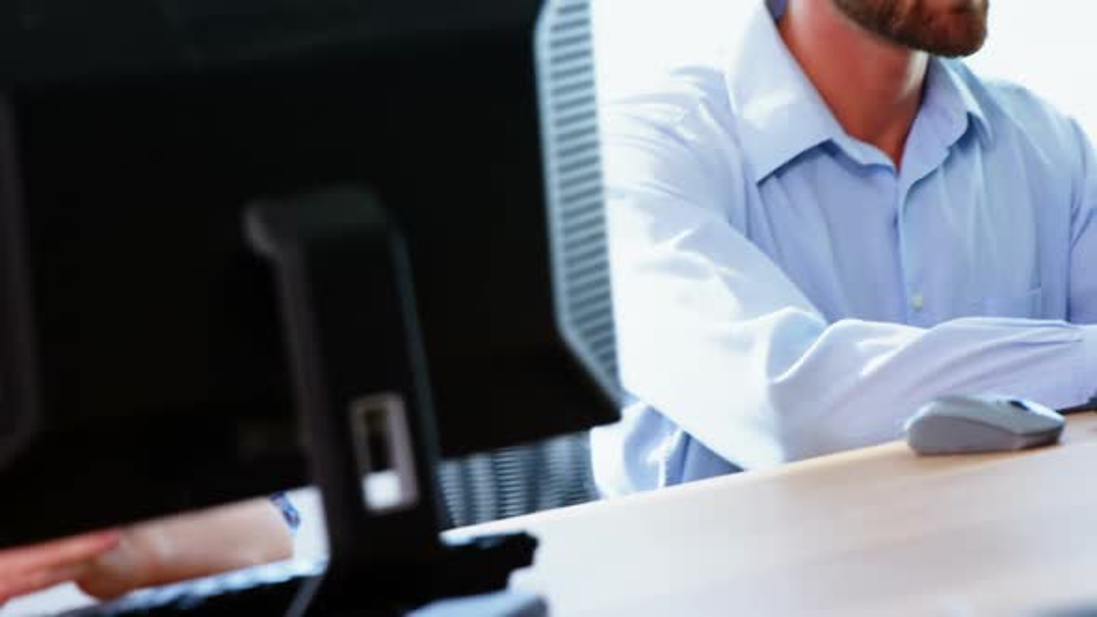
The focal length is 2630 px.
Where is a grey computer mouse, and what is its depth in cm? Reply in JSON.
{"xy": [982, 424], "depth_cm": 178.7}
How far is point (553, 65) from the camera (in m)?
1.448
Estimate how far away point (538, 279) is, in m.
1.445
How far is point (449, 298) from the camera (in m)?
1.430
